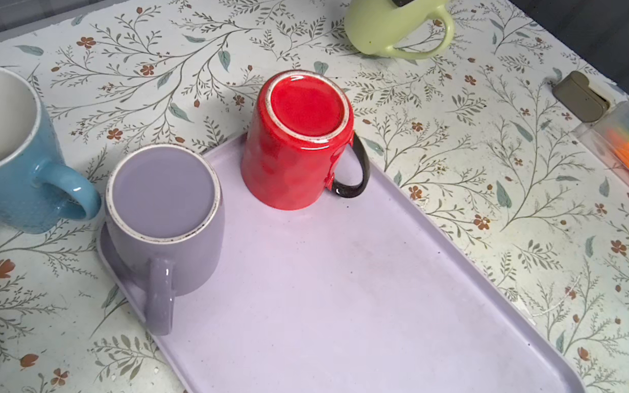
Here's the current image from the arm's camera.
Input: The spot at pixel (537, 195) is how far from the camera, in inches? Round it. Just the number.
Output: 18
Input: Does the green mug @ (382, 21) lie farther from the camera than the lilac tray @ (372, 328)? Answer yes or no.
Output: yes
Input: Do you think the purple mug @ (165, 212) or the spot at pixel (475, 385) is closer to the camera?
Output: purple mug @ (165, 212)
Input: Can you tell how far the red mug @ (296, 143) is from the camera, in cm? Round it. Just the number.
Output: 27
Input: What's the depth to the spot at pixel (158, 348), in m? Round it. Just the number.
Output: 0.24
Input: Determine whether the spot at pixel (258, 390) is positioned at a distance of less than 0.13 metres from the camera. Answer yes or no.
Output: no
